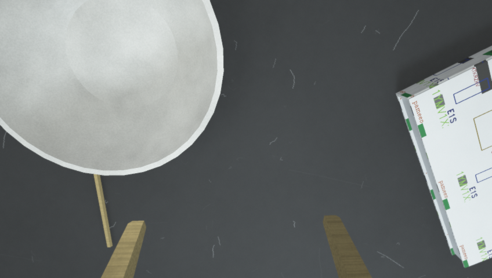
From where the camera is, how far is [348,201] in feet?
0.707

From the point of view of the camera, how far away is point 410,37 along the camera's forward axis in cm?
17.5

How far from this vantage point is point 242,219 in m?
0.219

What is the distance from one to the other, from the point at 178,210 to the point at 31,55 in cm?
13.4

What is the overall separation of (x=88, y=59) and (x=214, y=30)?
0.292 feet

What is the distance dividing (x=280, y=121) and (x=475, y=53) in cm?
13.0

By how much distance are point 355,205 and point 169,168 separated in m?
0.143

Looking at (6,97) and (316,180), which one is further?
(316,180)

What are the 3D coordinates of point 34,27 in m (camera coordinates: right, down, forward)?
(-0.115, -0.061, 0.153)

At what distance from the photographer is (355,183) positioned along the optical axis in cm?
21.0

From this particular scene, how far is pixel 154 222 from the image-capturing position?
0.712 feet

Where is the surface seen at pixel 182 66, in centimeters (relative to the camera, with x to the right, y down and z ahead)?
(-3.8, -4.4, 16.9)

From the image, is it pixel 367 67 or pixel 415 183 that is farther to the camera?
pixel 415 183

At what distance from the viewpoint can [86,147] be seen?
6.45 inches

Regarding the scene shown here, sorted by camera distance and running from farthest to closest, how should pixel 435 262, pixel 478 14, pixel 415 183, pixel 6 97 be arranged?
pixel 435 262 > pixel 415 183 > pixel 478 14 > pixel 6 97

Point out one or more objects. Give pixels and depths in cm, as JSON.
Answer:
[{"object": "bowl", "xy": [108, 79], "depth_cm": 17.4}]

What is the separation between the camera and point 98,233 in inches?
8.63

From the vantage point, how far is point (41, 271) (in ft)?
0.756
